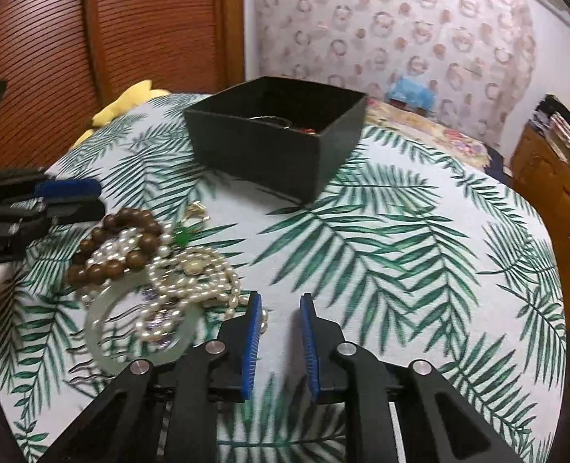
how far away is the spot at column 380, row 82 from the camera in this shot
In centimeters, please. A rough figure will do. That's 161 centimeters.
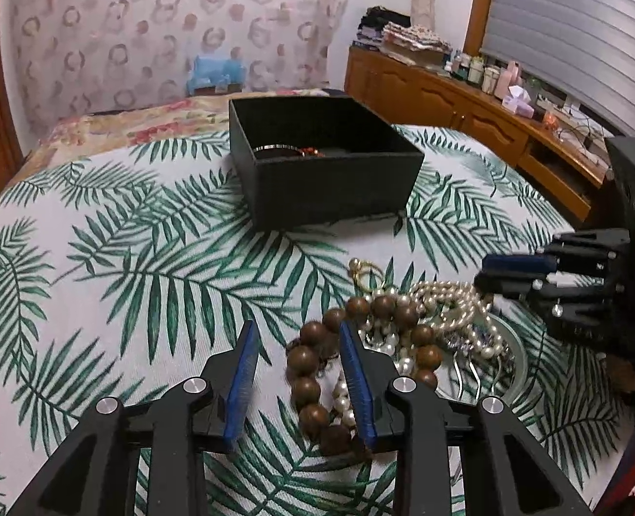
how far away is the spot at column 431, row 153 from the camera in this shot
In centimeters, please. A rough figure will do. That's 35 centimeters.
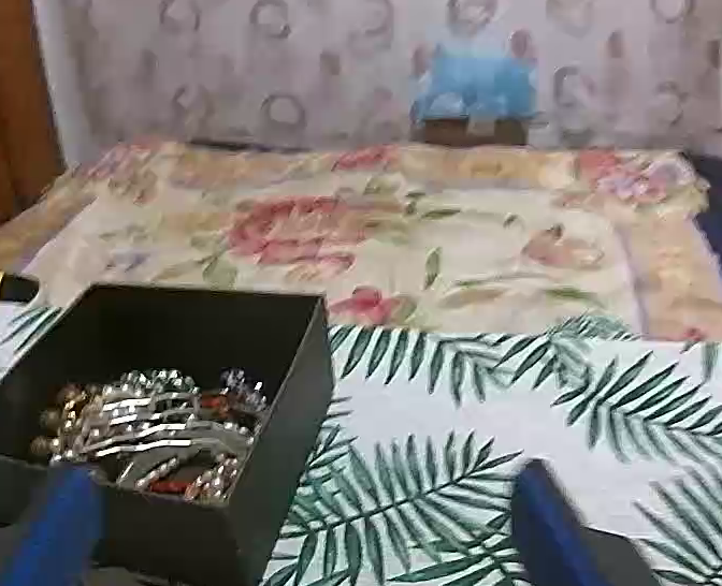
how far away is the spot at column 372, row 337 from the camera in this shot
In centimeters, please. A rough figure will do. That's 37 centimeters.
